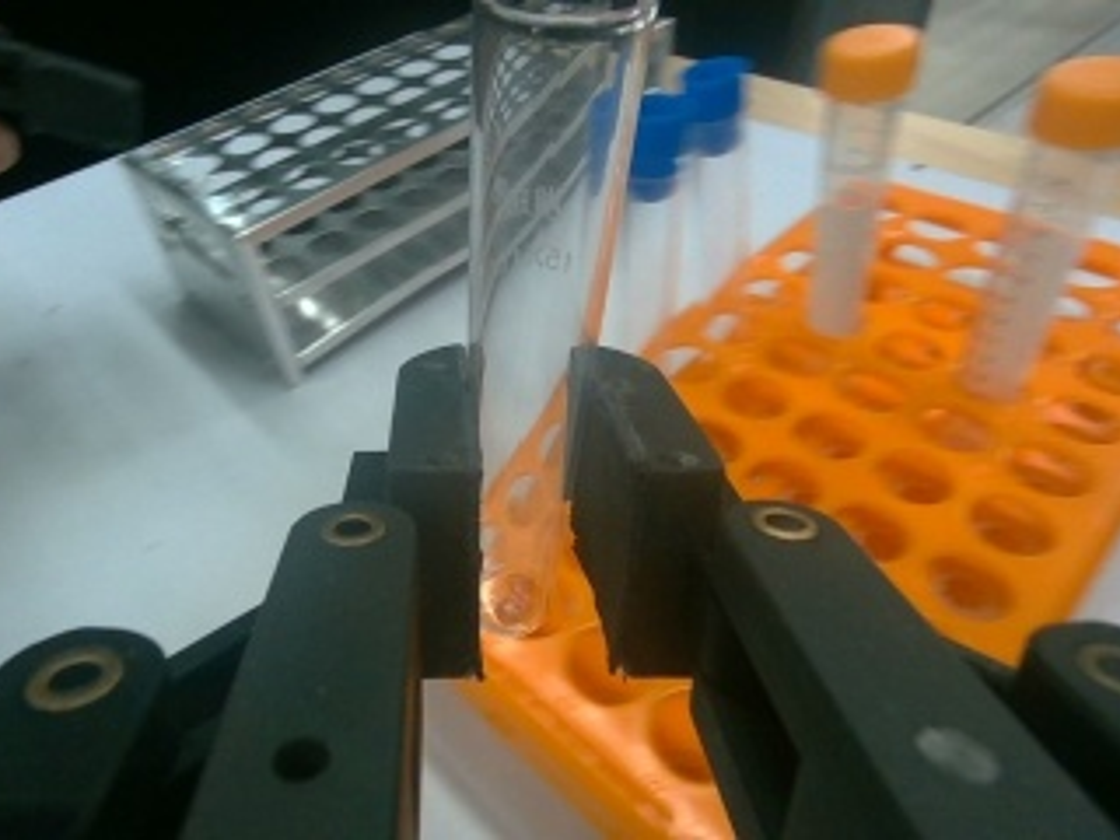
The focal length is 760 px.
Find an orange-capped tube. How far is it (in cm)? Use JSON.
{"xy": [1100, 96], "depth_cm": 14.7}
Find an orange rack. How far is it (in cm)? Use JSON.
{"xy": [981, 491], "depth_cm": 18.2}
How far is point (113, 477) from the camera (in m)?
0.289
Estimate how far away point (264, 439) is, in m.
0.296
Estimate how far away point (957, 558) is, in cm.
17.0
